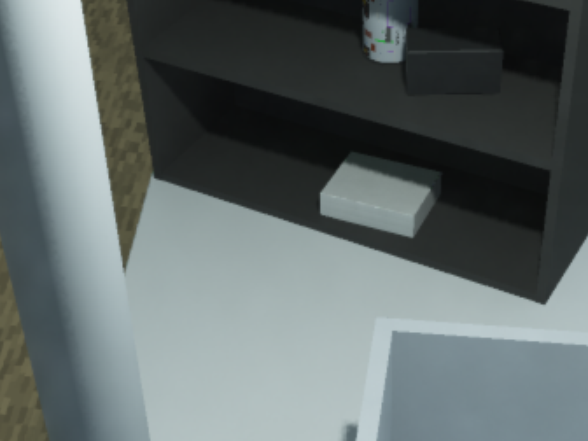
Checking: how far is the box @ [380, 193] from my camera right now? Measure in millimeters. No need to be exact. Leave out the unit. 1199
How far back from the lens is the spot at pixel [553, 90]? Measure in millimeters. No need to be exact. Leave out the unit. 1105
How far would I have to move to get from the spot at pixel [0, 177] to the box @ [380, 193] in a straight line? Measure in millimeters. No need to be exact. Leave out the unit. 670
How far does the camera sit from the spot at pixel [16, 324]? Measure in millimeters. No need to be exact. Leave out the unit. 2506
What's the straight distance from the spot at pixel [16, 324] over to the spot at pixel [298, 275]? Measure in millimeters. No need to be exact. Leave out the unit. 1477
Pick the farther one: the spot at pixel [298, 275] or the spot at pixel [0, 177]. spot at pixel [298, 275]
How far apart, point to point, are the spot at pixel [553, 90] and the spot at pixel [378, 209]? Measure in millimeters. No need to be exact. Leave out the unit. 208
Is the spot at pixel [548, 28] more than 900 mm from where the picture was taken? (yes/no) Yes
